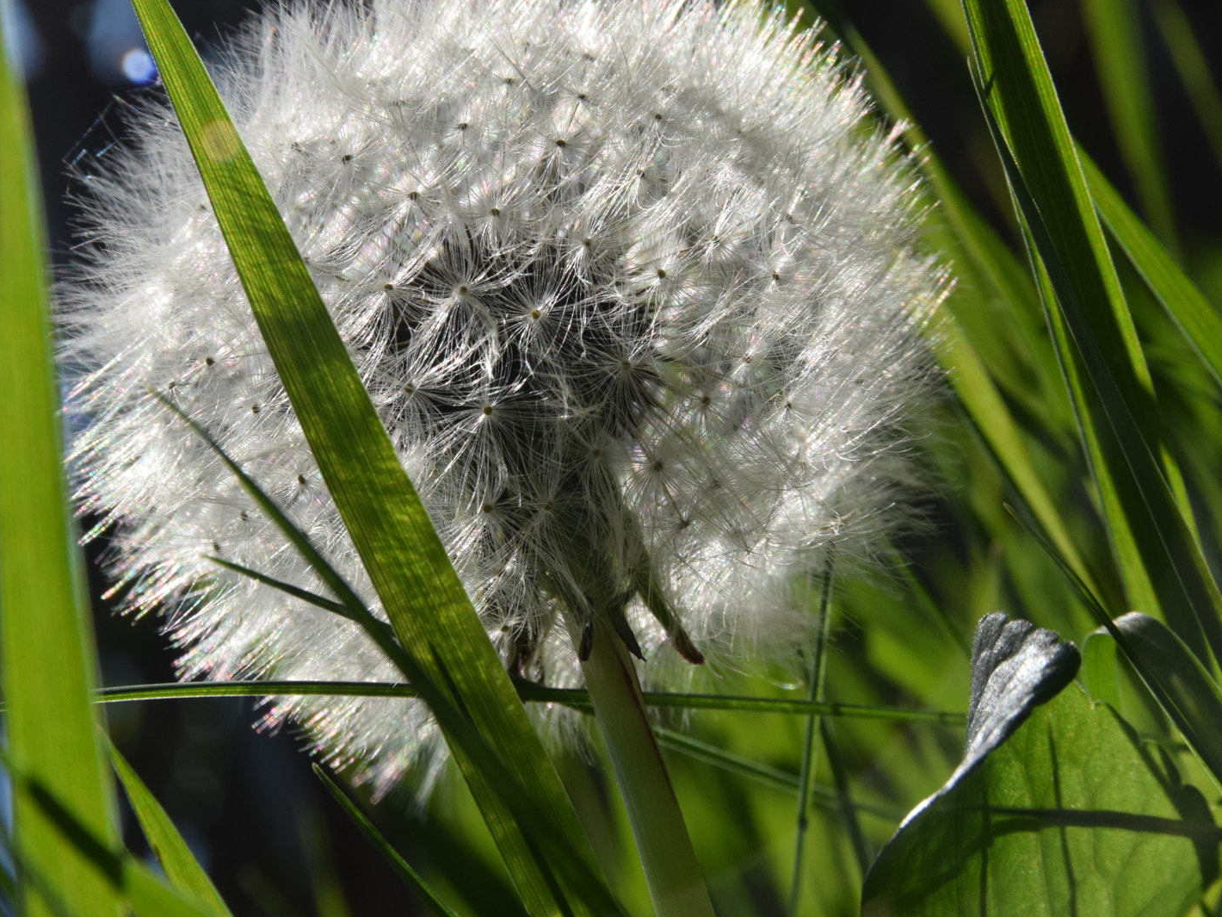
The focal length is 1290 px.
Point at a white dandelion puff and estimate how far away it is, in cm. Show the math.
Location: (514, 318)
Opposite edges: (77, 438), (916, 213)
Size in pixels = √((916 - 77)² + (438 - 213)²) = 869 px
Actual size ≈ 5.0 cm
Distance = focal length · actual size / size in pixels = 1290 · 5.0 / 869 = 7.4 cm
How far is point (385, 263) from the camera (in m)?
0.073
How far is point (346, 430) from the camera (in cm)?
4.7
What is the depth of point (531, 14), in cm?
8.0
